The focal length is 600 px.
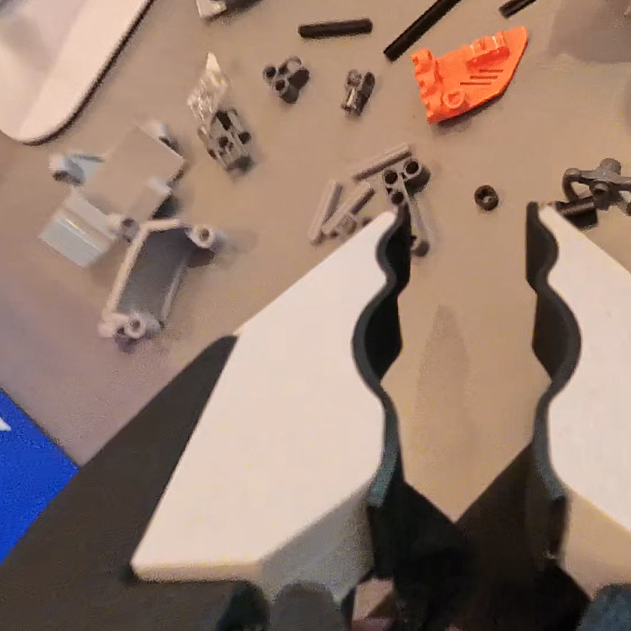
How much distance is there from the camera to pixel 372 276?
108 mm

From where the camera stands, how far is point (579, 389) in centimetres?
7.8

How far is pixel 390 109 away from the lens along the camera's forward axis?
0.214 m

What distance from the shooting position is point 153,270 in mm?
240

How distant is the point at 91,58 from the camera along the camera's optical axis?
0.301 metres

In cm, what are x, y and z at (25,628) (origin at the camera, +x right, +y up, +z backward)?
(-2.5, -2.9, -6.8)

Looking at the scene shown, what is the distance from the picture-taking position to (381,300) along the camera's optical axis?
102mm

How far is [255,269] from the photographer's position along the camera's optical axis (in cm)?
23.3

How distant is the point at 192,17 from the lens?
10.91 inches

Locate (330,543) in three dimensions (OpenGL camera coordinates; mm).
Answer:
(3, -25, -71)

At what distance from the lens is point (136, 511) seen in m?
0.077
